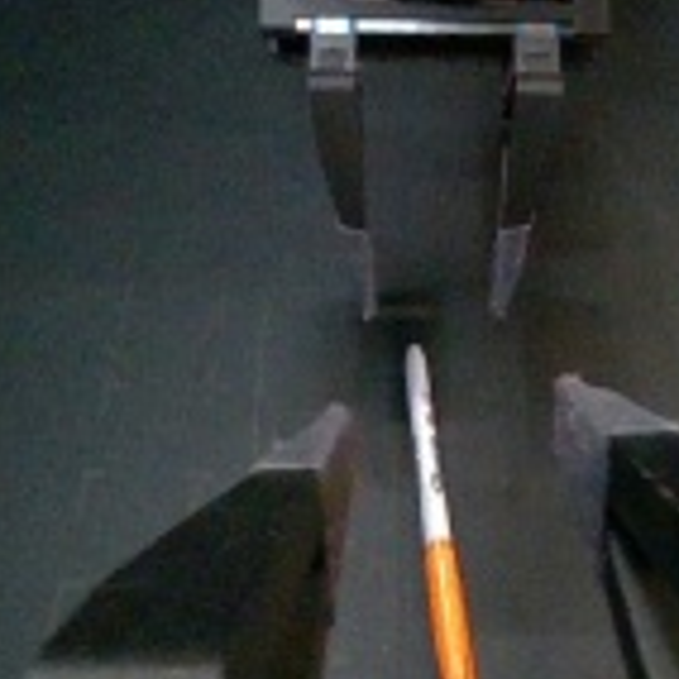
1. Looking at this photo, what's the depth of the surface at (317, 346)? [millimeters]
389 mm
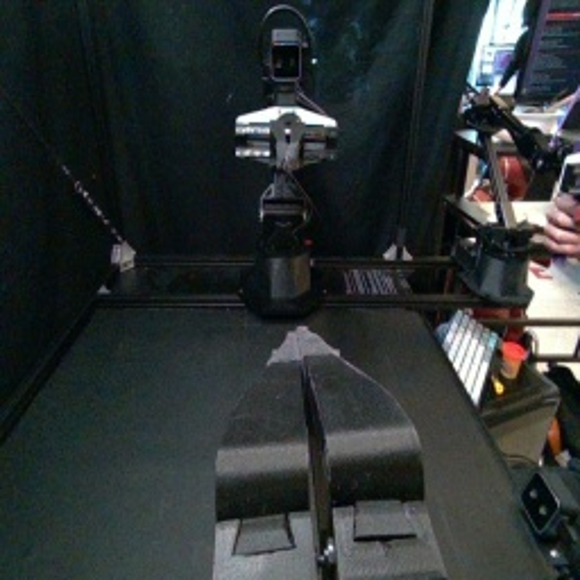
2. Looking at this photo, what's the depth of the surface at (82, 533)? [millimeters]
418 mm
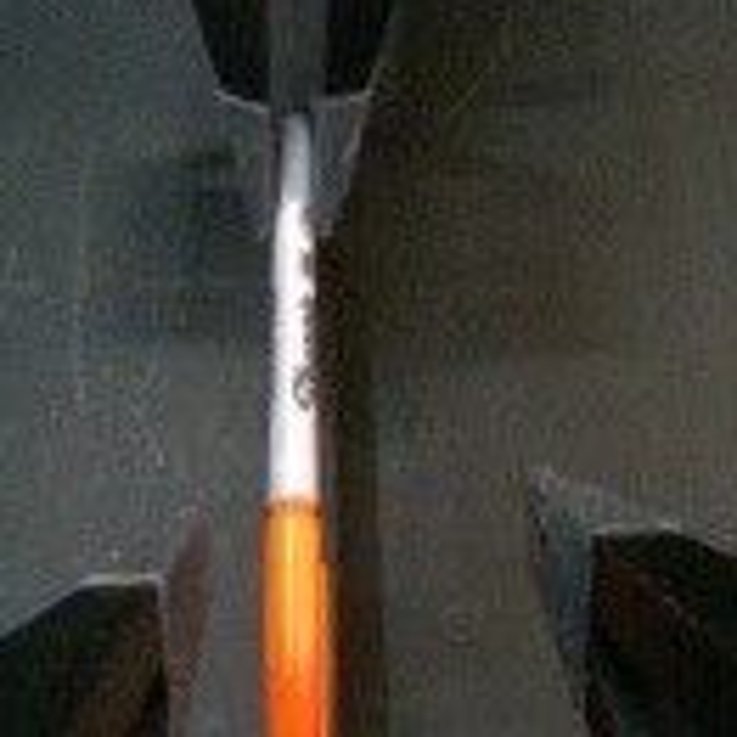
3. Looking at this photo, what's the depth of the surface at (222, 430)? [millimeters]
272 mm
